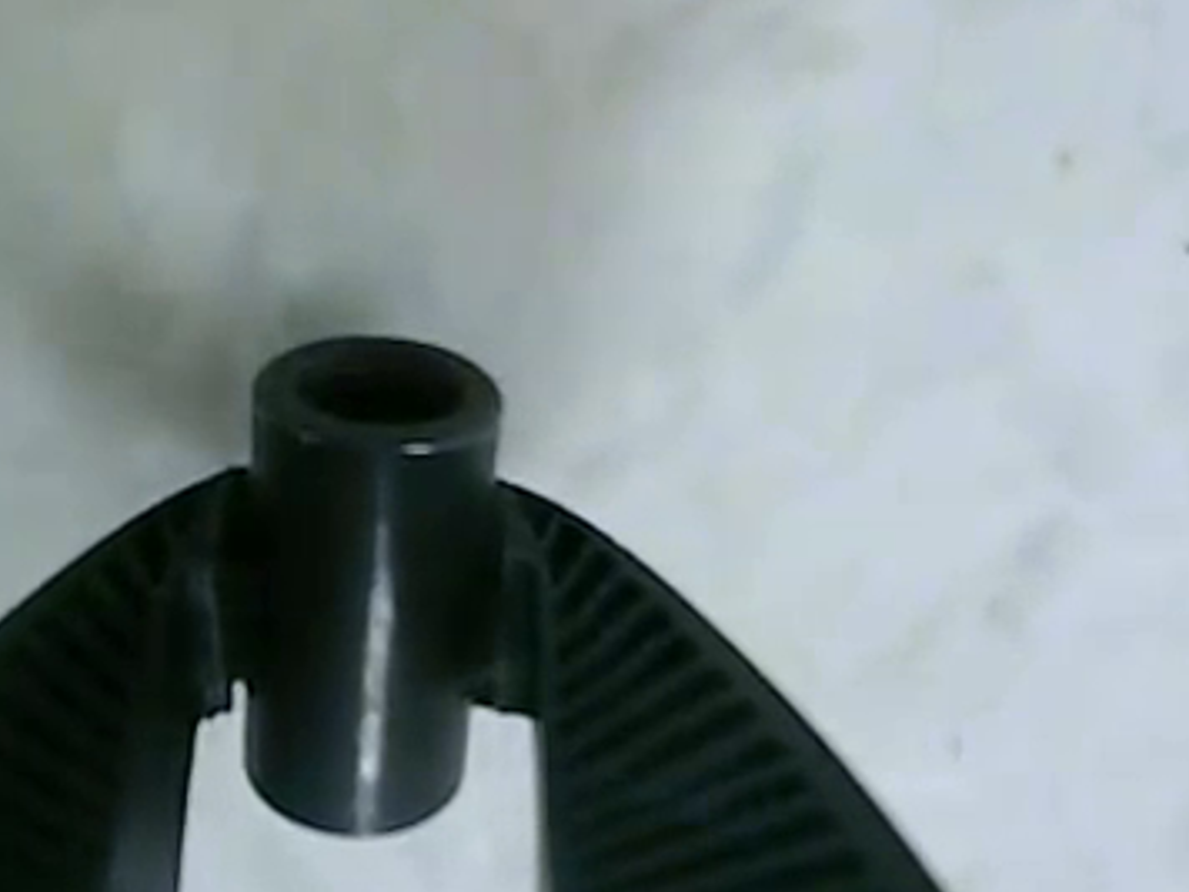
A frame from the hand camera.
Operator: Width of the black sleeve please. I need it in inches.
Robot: roughly 0.8 inches
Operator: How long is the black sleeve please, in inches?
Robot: roughly 1.6 inches
